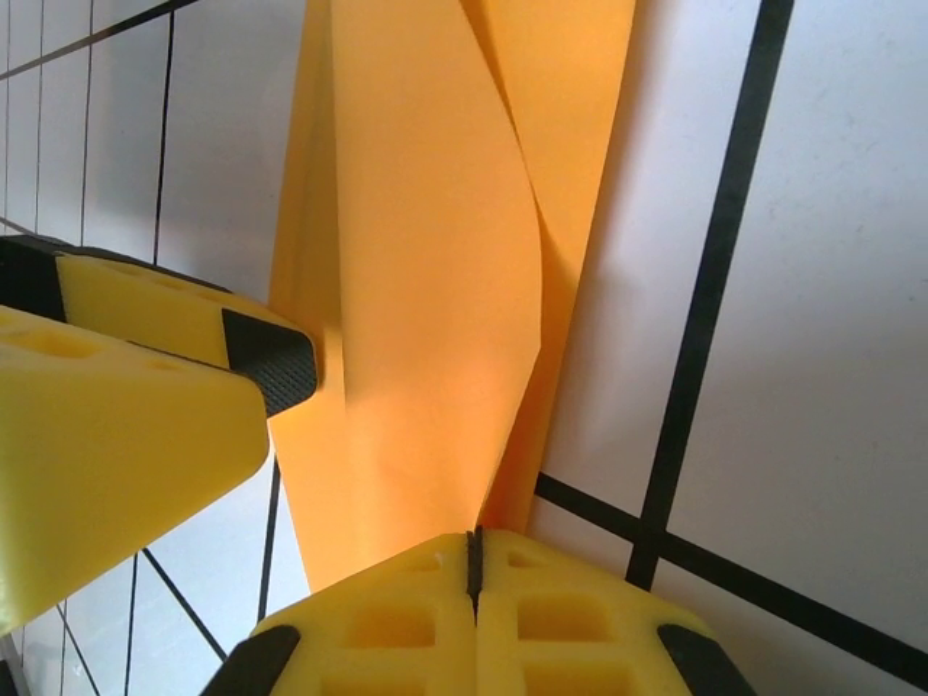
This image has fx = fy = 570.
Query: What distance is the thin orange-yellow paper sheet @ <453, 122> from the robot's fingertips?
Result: Approximately 7.5cm
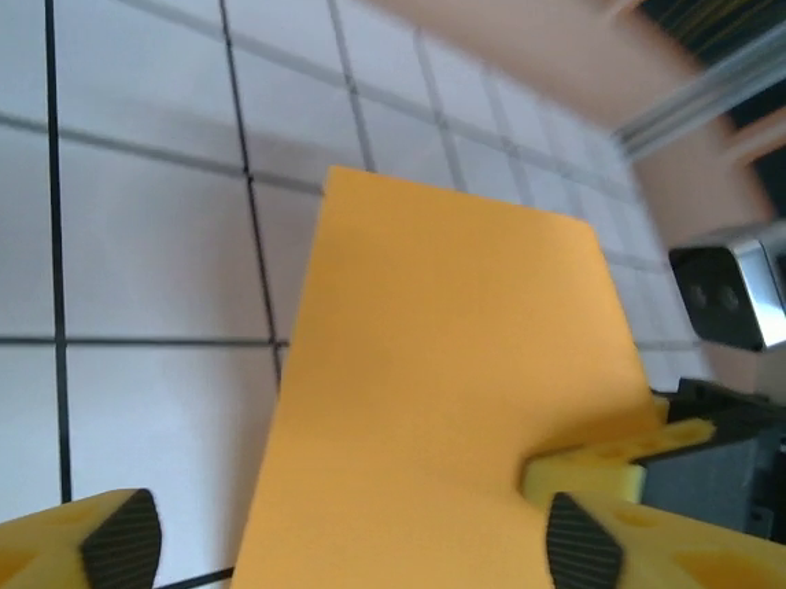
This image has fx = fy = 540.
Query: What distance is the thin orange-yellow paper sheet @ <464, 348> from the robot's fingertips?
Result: Approximately 10.9cm
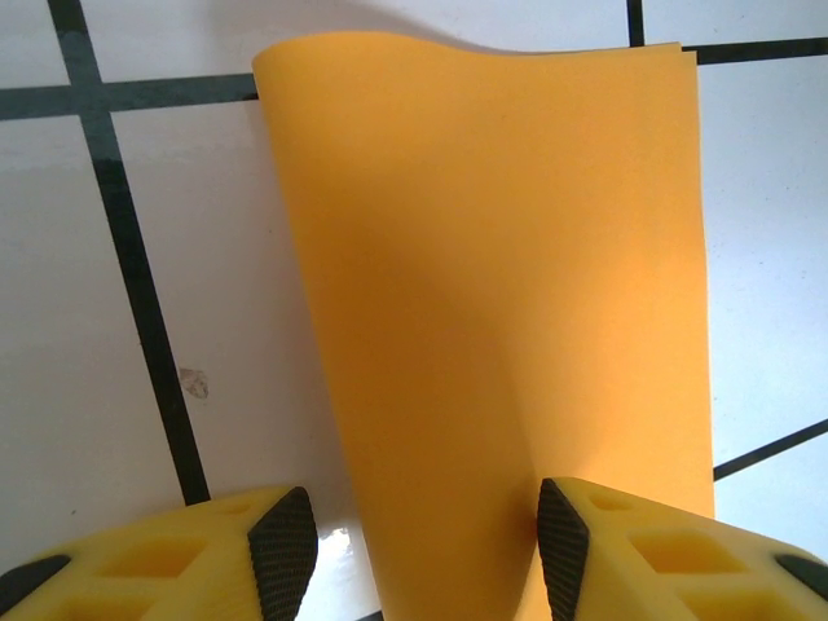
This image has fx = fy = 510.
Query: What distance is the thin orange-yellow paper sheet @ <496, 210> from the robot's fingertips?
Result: Approximately 5.5cm
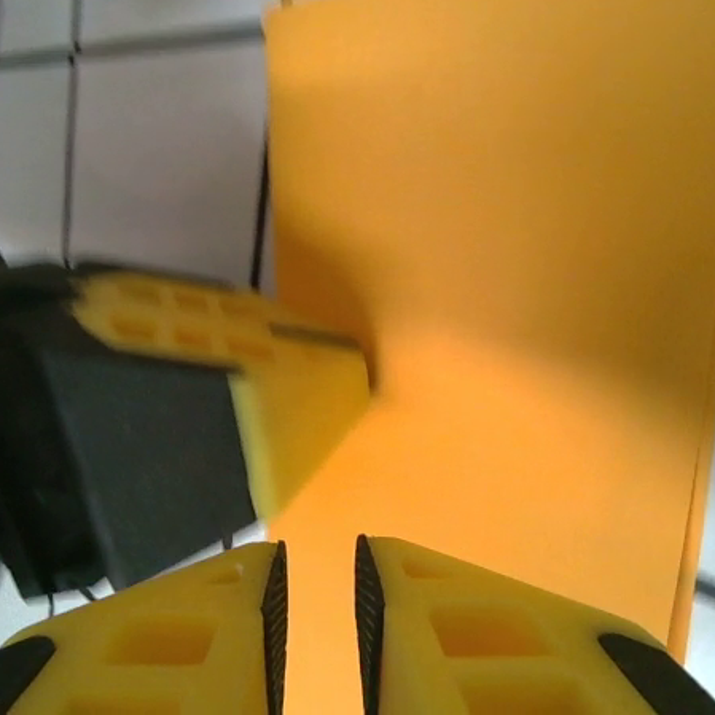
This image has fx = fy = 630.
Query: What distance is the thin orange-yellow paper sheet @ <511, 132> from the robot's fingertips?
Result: Approximately 8.9cm
